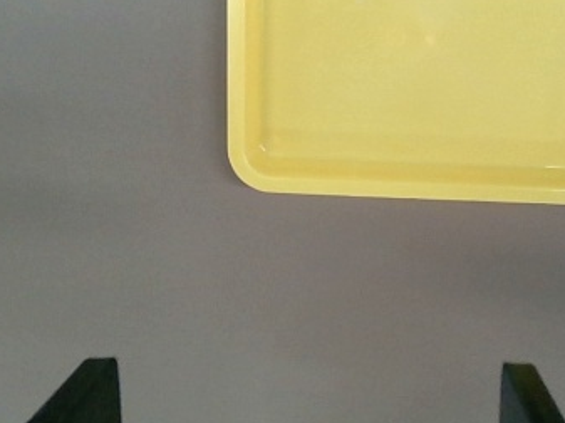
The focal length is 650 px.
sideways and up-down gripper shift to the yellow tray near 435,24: Right: 7.8 centimeters, up: 11.2 centimeters
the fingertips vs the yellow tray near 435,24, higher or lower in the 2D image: Lower
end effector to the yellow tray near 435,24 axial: 39.7 centimeters
